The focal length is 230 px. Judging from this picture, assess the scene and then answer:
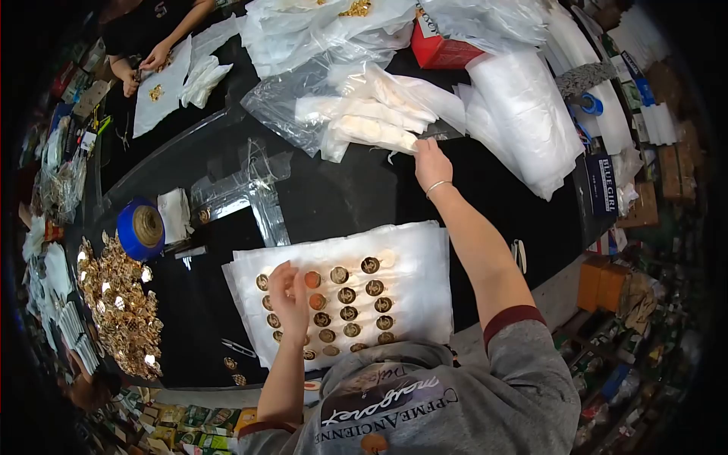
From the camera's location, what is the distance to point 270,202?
0.472 meters

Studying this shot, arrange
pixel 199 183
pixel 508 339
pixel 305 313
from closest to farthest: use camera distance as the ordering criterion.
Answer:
pixel 508 339 → pixel 305 313 → pixel 199 183

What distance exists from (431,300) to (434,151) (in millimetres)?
322

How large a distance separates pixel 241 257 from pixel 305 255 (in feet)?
0.486

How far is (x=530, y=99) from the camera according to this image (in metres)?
0.368

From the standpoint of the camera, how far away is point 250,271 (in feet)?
1.508

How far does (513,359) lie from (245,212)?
1.779 ft

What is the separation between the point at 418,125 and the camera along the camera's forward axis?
477mm

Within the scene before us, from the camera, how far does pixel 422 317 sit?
0.502 metres

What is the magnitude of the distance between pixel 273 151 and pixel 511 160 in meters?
0.568

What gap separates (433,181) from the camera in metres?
0.427

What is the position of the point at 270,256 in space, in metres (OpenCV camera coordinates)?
(-0.206, 0.049, 0.460)

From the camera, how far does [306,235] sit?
1.612 feet

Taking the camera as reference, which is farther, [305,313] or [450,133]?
[450,133]

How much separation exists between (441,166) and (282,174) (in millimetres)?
332

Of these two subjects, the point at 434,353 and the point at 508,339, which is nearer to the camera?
the point at 508,339

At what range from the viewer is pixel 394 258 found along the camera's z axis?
1.600 feet

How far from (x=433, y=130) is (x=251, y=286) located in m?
0.556

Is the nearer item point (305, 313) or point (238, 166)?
point (305, 313)

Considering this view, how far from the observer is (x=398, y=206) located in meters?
0.504

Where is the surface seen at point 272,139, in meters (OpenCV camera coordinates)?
(-0.214, -0.213, 0.460)

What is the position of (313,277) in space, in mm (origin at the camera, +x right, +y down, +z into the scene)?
(-114, 91, 475)

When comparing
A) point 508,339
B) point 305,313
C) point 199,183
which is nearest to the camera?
point 508,339
